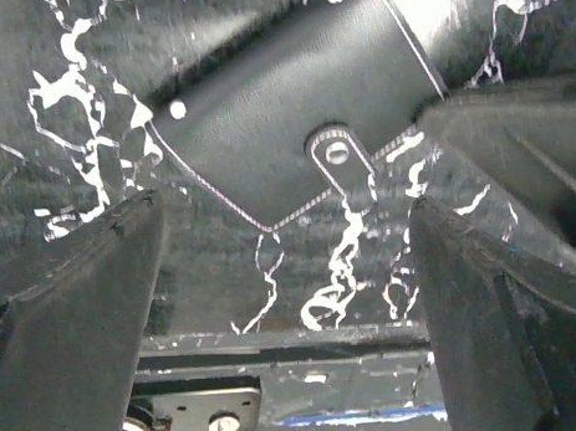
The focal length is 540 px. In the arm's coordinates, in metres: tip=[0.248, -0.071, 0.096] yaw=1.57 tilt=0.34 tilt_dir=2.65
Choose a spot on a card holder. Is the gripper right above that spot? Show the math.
Card holder: at (285, 127)
Going straight down, the gripper lands at: (255, 84)
Error right in the picture: about 0.012 m
Error up in the picture: about -0.020 m
Picture right, in the arm's axes = (cos(yaw), sin(yaw)) = (cos(1.57), sin(1.57)) = (0.001, 1.000)
Picture up, in the arm's axes = (-sin(yaw), cos(yaw)) = (-1.000, 0.001)
Move = error right * picture right + error up * picture up = 0.012 * (0.001, 1.000) + (-0.020) * (-1.000, 0.001) = (0.020, 0.012) m
Goal = tip + move = (0.248, -0.071) + (0.020, 0.012) = (0.268, -0.059) m
Distance to move = sqrt(0.020^2 + 0.012^2) = 0.023 m
Lined up (within 0.02 m)? 0.023 >= 0.02, so no
